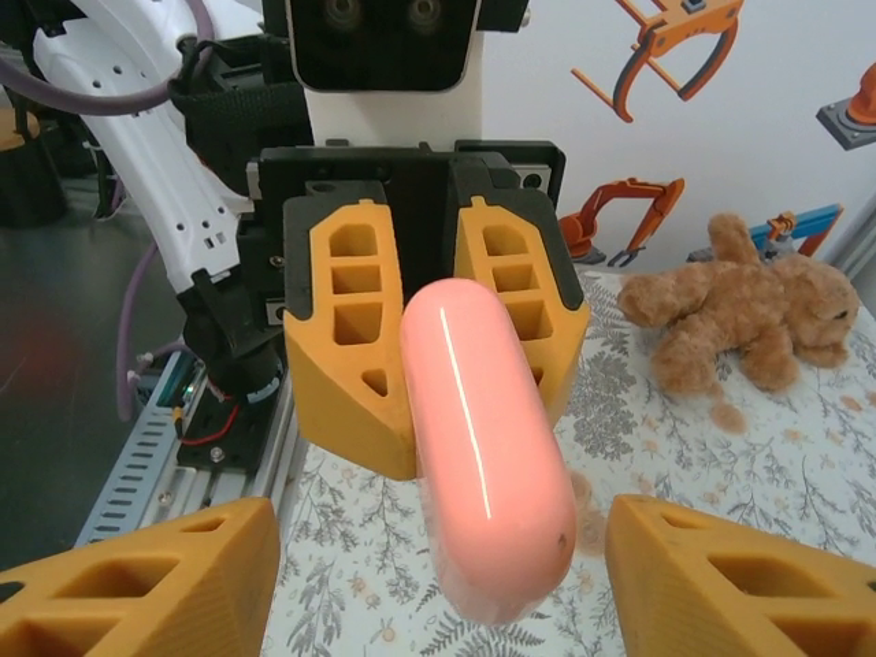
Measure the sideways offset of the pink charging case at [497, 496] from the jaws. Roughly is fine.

right by 8 millimeters

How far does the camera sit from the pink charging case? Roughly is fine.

80 millimeters

